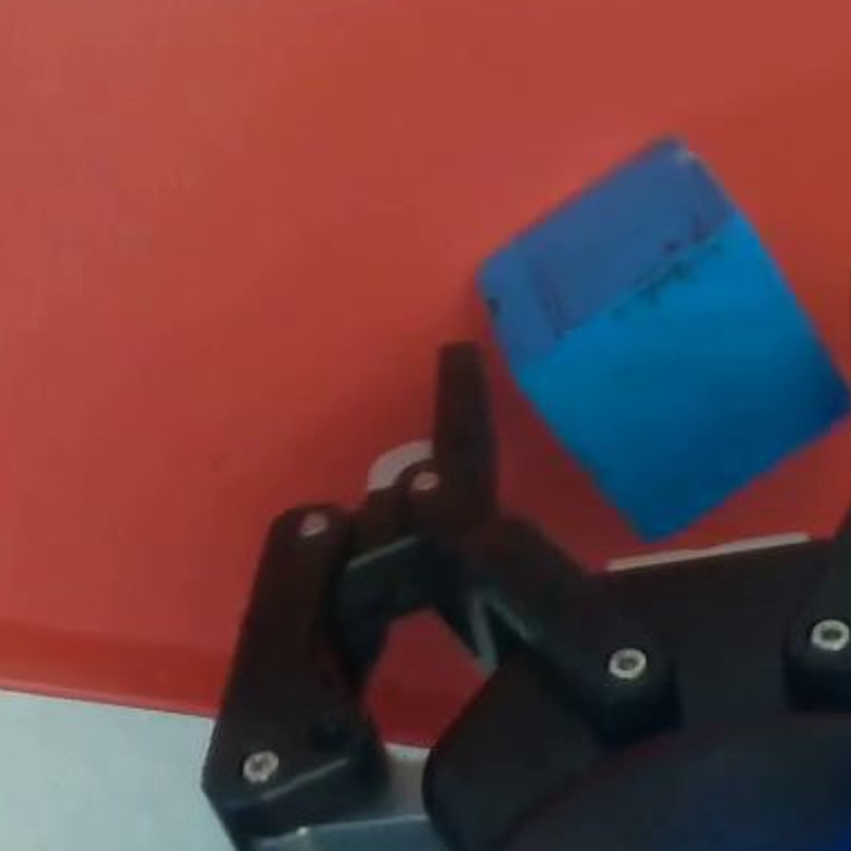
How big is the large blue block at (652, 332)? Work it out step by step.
Real span ≈ 6.4 cm
Opposite edges: (567, 205), (750, 477)
Span in the image = √((750 − 567)² + (477 − 205)²) = 328 px
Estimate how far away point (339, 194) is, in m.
0.267
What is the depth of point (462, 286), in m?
0.280
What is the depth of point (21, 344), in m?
0.274
